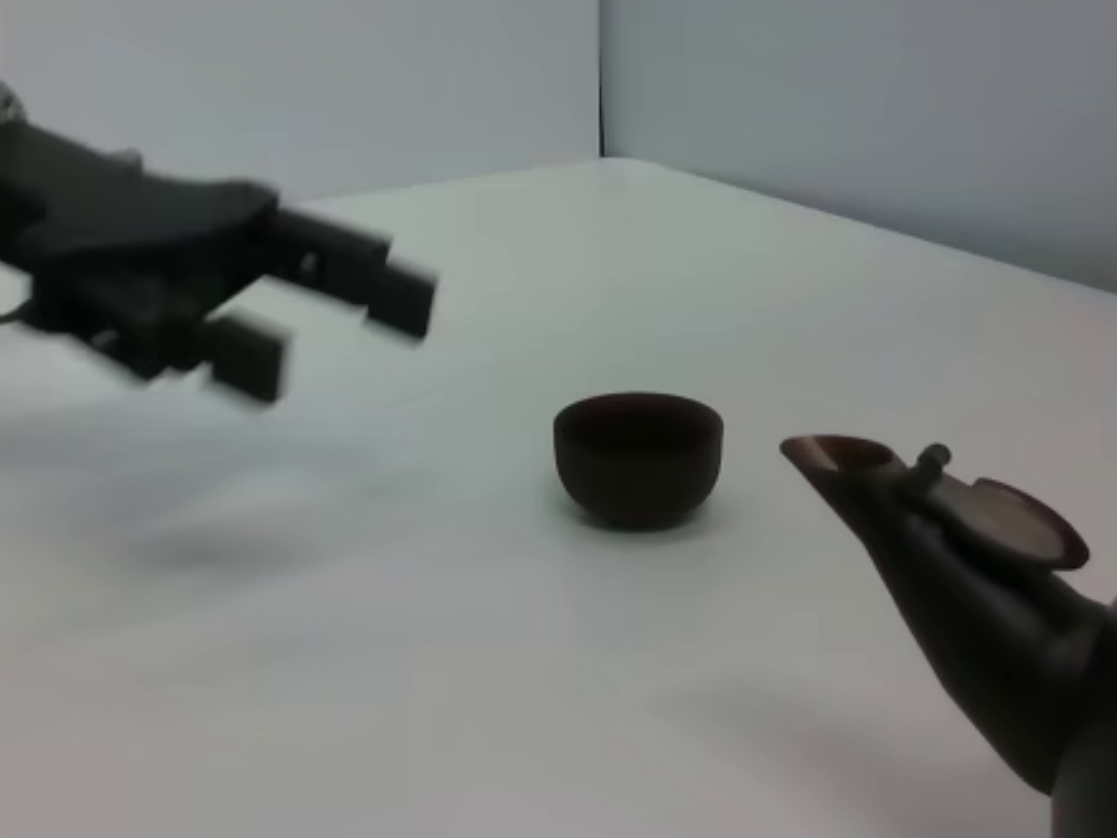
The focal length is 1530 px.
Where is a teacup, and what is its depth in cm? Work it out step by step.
Pixel: (641, 458)
Edge pixels: (557, 462), (719, 462)
Span in the image = 719 - 557 = 162 px
Actual span ≈ 4.8 cm
Distance = focal length * actual span / span in the image = 1530 * 4.8 / 162 = 45.3 cm
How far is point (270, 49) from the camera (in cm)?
88.5
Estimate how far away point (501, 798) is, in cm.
33.6
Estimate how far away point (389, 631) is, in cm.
40.8
